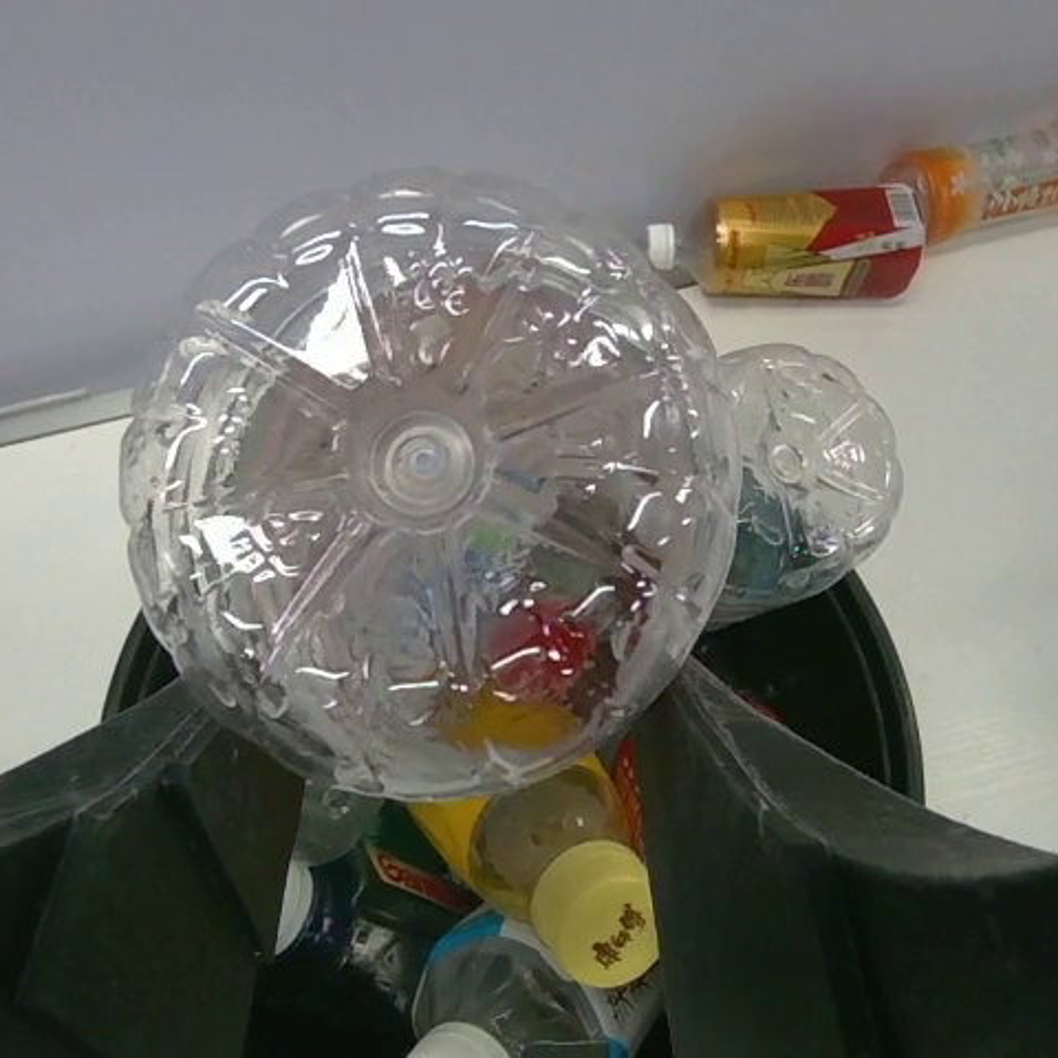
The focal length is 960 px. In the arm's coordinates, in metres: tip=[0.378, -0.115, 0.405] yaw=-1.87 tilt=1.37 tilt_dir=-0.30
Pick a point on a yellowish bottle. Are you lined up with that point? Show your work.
Yellowish bottle: pixel (530, 843)
Where the gripper would land if lowered straight down: (469, 645)
Offset right in the picture: about 0.011 m
Offset up in the picture: about -0.010 m
Picture right, in the arm's axes = (cos(yaw), sin(yaw)) = (cos(-1.87), sin(-1.87)) = (-0.295, -0.956)
Picture up, in the arm's axes = (-sin(yaw), cos(yaw)) = (0.956, -0.295)
Move = offset right * picture right + offset up * picture up = 0.011 * (-0.295, -0.956) + (-0.010) * (0.956, -0.295) = (-0.013, -0.008) m
New position = tip + move = (0.378, -0.115) + (-0.013, -0.008) = (0.365, -0.123) m
Length of the move = sqrt((-0.013)^2 + (-0.008)^2) = 0.015 m
Lined up (within 0.02 m)? 0.015 < 0.02, so yes
